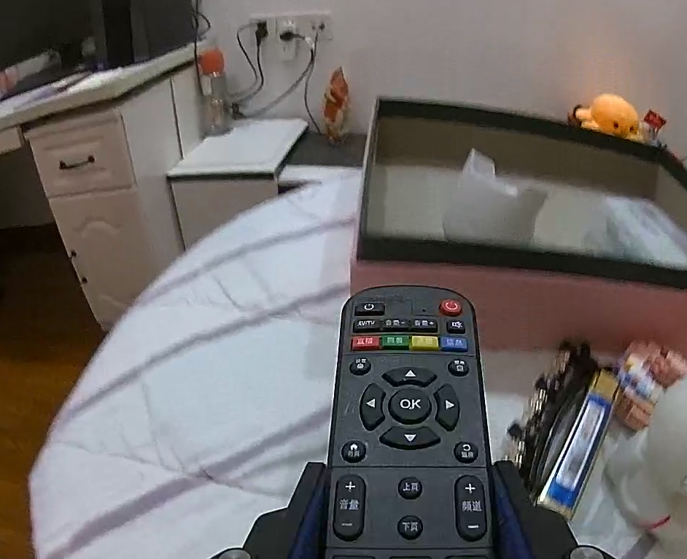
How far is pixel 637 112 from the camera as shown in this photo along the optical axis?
45.67 inches

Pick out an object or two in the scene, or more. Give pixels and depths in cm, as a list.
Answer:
- white figurine (686, 455): 10.6 cm
- bed (183, 404): 18.3 cm
- blue-and-gold flat bar (577, 455): 14.3 cm
- black remote control (410, 514): 9.3 cm

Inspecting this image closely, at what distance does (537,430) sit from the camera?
0.518 feet

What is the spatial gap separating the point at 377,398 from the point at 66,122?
1.07 m

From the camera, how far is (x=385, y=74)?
49.38 inches

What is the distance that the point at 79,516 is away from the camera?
13.8 centimetres

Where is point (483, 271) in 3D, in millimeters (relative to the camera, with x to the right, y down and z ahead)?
(60, -5, 187)

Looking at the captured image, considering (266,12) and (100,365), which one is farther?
(266,12)

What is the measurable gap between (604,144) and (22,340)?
5.332 feet

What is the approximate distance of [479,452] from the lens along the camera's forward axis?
0.10 metres

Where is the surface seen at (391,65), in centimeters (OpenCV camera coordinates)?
(12.3, -64.6, 123.3)

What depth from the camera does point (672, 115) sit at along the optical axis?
1127 millimetres

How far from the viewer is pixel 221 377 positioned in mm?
196

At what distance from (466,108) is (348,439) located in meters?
0.34

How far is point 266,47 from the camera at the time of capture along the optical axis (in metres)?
1.23

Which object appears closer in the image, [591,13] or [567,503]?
[567,503]

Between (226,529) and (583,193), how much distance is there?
1.243ft
